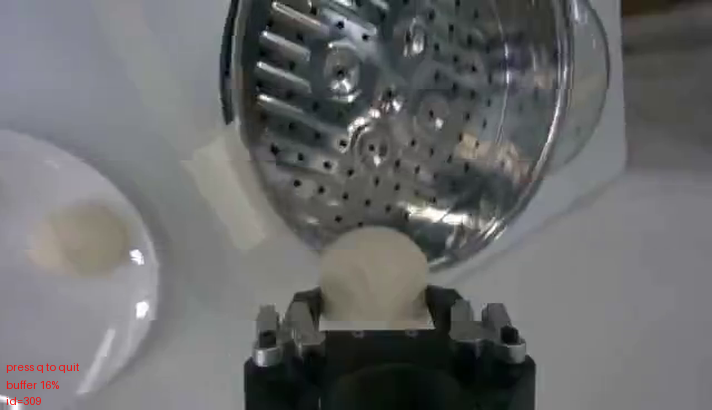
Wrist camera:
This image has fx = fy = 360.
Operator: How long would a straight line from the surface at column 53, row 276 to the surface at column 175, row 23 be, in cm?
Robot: about 29.5 cm
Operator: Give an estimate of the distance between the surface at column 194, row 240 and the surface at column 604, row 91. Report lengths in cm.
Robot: about 72.5 cm
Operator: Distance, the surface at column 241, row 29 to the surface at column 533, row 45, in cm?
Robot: about 26.3 cm
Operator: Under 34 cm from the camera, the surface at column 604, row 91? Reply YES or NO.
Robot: NO
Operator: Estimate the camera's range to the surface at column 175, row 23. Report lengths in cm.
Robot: about 37.9 cm
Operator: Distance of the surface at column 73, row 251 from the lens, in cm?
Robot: about 37.8 cm
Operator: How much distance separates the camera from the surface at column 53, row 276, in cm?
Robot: about 37.8 cm
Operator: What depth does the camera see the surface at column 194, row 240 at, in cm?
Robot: about 43.2 cm
